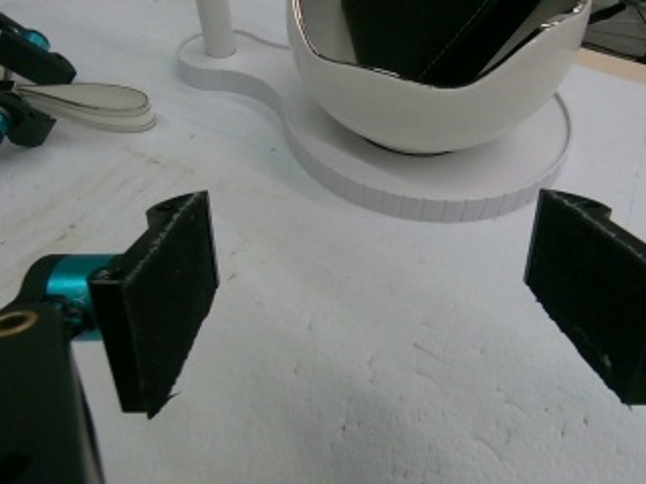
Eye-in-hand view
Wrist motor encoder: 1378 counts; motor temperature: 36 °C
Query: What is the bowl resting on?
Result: A flat white base with curved edges
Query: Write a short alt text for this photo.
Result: Two black gripper fingers reach over a white surface towards a shiny white bowl with something dark inside.
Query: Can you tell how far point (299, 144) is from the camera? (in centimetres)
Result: ~23.4 cm
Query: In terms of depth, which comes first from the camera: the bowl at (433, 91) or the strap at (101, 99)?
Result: The bowl
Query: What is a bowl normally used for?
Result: It is normally used for holding food or other small items.
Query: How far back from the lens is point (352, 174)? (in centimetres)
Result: ~21.8 cm
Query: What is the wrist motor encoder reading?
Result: 1378 counts
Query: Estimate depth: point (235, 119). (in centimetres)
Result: ~26.9 cm
